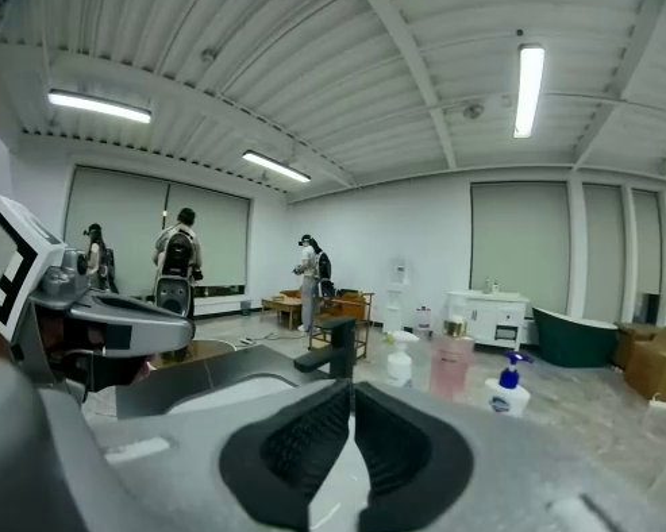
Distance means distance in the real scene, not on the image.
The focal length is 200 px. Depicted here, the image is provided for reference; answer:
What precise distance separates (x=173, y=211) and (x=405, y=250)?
4310 mm

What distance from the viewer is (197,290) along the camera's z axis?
3720 mm

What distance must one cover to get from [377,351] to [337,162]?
3151 millimetres

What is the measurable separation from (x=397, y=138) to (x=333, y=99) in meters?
1.103

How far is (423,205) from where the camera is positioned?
10.682ft

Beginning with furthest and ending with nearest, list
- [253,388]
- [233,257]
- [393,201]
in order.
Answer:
[233,257]
[393,201]
[253,388]

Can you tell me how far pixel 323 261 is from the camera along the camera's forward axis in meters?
3.185

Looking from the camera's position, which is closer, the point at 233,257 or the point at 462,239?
the point at 462,239

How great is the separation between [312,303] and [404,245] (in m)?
1.845

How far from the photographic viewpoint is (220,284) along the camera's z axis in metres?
4.102

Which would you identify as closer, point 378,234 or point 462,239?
point 462,239

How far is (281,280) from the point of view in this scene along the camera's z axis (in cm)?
510.4

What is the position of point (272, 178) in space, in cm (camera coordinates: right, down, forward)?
(-132.1, -188.2, 422.3)

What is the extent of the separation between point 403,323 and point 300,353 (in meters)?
1.882

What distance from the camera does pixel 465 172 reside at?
284.8 centimetres

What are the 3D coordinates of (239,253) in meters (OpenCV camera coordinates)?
(-2.086, -0.300, 4.422)

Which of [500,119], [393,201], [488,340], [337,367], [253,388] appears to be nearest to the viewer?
[337,367]

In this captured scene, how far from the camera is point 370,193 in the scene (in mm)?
3862

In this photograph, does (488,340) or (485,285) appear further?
(485,285)

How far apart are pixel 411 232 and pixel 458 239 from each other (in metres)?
0.799

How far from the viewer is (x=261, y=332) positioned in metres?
3.140

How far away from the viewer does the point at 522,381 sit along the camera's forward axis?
141.1 centimetres

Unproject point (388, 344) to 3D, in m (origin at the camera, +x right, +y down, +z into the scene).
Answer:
(0.793, 1.141, 2.754)
